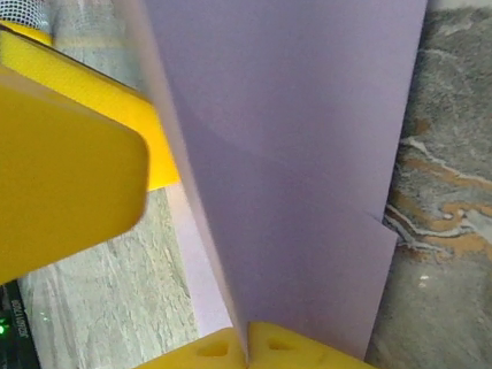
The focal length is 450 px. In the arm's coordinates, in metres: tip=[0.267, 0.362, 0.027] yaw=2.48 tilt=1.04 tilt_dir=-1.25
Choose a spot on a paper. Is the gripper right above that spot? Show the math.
Paper: at (299, 121)
Where the gripper would land: (285, 338)
Offset right in the image ≈ 0.010 m
Offset up in the image ≈ 0.046 m
Image right, in the arm's axes = (cos(yaw), sin(yaw)) = (cos(2.48), sin(2.48)) = (-0.789, 0.614)
Image up, in the arm's axes = (-sin(yaw), cos(yaw)) = (-0.614, -0.789)
Move = offset right * image right + offset up * image up = 0.010 * (-0.789, 0.614) + 0.046 * (-0.614, -0.789) = (-0.036, -0.030) m
Goal = tip + move = (0.267, 0.362) + (-0.036, -0.030) = (0.231, 0.332) m
Length of the move = sqrt((-0.036)^2 + (-0.030)^2) = 0.047 m
Lined up (within 0.02 m)? 0.047 >= 0.02, so no
